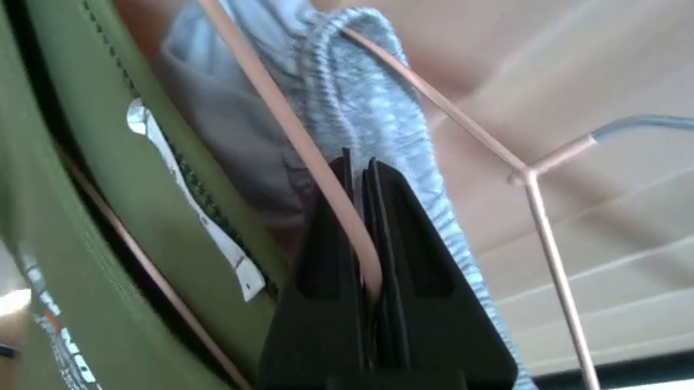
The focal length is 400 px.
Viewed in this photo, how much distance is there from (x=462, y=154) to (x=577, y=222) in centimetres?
20.3

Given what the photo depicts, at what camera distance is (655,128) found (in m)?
0.37

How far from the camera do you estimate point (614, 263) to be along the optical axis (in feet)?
1.99

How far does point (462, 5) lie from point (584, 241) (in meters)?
0.40

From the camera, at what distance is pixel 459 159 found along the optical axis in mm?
442

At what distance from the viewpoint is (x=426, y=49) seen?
335 mm

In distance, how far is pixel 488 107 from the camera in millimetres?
373

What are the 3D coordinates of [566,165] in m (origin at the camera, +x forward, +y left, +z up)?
(0.427, -0.228, 0.030)

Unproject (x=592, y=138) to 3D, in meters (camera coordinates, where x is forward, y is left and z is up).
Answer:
(0.383, -0.229, 0.053)

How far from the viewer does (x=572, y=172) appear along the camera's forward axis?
43.5 cm

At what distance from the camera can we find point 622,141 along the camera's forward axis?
15.35 inches

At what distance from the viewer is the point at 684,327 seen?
788 millimetres

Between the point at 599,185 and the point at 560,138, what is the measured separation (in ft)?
0.35

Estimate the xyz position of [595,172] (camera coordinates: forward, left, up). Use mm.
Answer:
(433, -262, 24)

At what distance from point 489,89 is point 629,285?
1.668 ft

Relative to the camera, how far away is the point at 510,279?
668 millimetres
